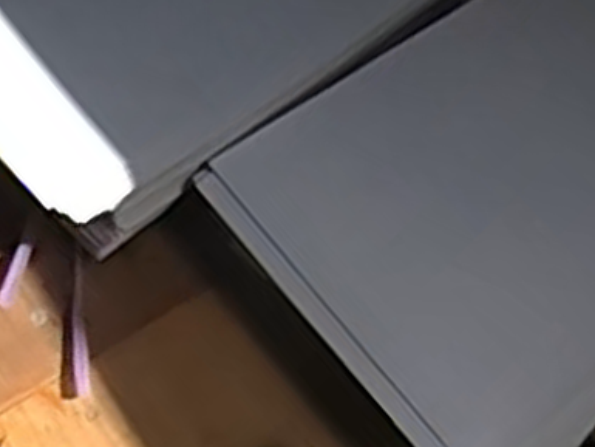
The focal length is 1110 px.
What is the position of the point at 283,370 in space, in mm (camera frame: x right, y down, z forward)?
(-7, 80, 609)

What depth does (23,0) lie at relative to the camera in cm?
85.9

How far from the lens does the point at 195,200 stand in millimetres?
636

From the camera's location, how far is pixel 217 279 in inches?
24.93

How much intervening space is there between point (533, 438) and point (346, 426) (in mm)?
99

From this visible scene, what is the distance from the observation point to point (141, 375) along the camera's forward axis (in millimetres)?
625

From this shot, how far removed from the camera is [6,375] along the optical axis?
0.619 m

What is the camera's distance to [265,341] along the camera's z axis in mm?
616

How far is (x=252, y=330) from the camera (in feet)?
2.032

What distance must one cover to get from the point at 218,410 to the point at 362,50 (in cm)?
22.9

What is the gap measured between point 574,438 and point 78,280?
28.7cm

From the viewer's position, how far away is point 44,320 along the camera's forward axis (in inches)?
25.03

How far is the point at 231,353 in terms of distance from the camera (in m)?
0.618

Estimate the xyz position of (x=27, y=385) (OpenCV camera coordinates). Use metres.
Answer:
(-0.144, 0.087, 0.616)

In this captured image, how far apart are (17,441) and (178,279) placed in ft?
0.391

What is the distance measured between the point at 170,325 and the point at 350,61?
188 millimetres

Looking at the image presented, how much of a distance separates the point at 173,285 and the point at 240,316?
43 mm

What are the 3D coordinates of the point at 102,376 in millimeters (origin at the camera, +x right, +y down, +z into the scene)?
(-105, 83, 623)
